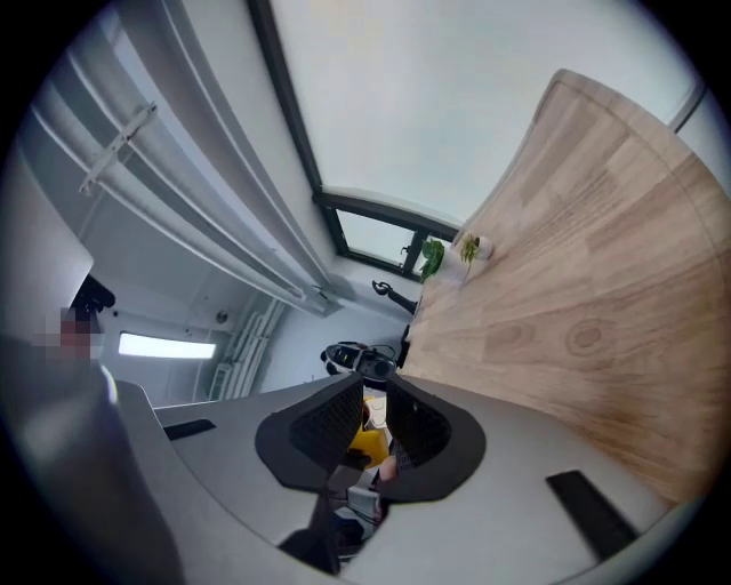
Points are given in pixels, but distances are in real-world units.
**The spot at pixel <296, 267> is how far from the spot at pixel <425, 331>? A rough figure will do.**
153 centimetres.

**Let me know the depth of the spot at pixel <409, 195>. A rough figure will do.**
107 centimetres.

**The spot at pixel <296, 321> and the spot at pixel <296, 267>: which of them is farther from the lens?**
The spot at pixel <296, 321>.

